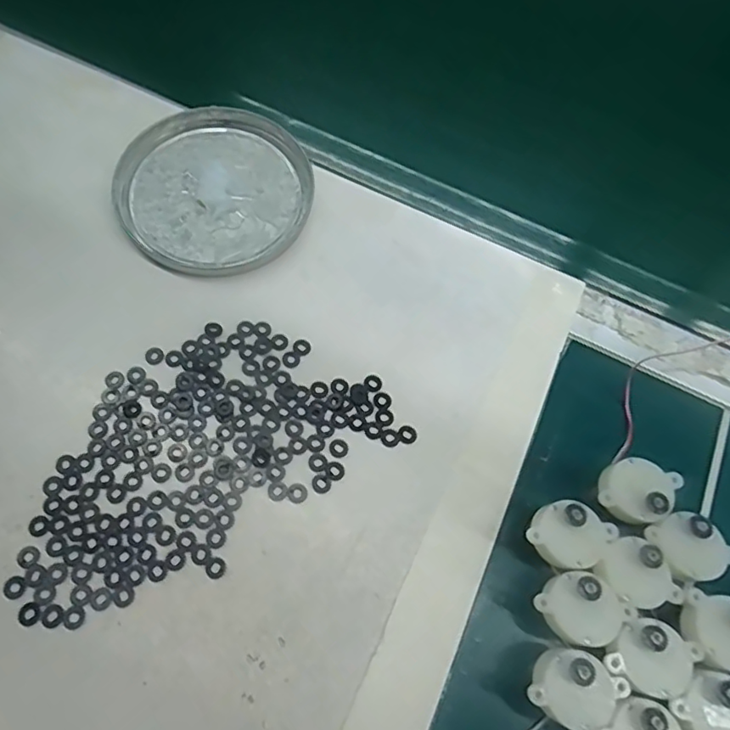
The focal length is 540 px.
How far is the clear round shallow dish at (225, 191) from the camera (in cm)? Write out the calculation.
Endpoints: (111, 191), (314, 191)
Actual size ≈ 13.7 cm
Size in the image = 314 - 111 = 203 px
Depth = focal length · actual size / size in the image = 540 · 13.7 / 203 = 36.4 cm
